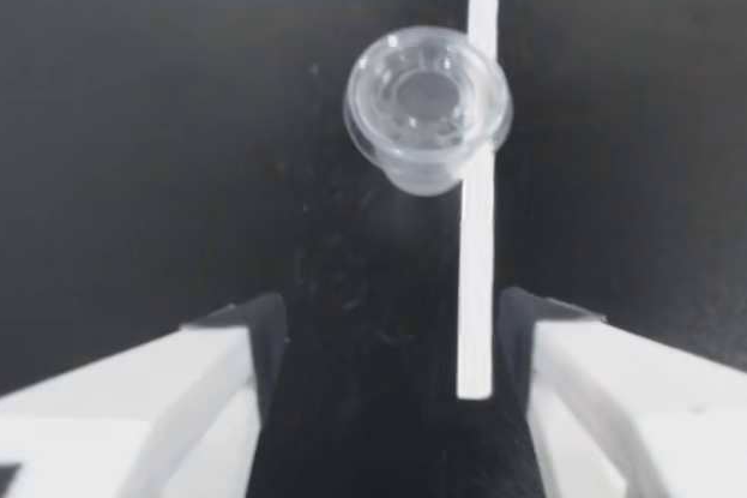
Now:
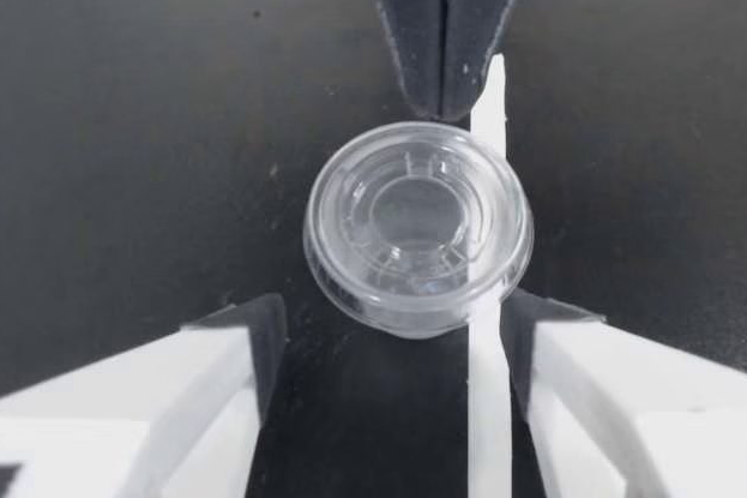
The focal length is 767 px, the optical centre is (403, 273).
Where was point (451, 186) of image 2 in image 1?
[452, 77]
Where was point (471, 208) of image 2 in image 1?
[467, 92]
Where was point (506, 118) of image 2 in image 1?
[497, 32]
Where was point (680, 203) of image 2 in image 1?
[627, 100]
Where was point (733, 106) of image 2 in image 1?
[674, 26]
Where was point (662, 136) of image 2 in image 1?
[617, 48]
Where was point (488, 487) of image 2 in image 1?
[474, 297]
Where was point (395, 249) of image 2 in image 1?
[411, 119]
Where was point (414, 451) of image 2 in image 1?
[420, 272]
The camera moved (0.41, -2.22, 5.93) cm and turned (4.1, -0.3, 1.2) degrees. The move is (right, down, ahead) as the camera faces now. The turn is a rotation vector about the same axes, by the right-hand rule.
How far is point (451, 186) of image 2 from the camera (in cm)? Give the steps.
Same point in image 1: (452, 77)
Lens distortion: small
Without the rotation = (452, 77) rotated by (-4.1, 0.3, -1.2) degrees = (452, 133)
Disparity in y = 133 − 186 = -53 px
Pixels from centre = 133 − 273 = -140 px
Depth = (focal length × move down − pixels from centre × move ahead) / disparity = (767 × (-2.22) − (-140) × 5.93) / (-53) = (-1702.74 − (-830.2)) / (-53) = -872.54 / (-53) = 16.5 cm
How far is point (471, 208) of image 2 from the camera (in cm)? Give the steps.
Same point in image 1: (467, 92)
Lens distortion: small
Without the rotation = (467, 92) rotated by (-4.1, 0.3, -1.2) degrees = (467, 148)
Disparity in y = 148 − 208 = -60 px
Pixels from centre = 148 − 273 = -125 px
Depth = (focal length × move down − pixels from centre × move ahead) / disparity = (767 × (-2.22) − (-125) × 5.93) / (-60) = (-1702.74 − (-741.25)) / (-60) = -961.49 / (-60) = 16.0 cm
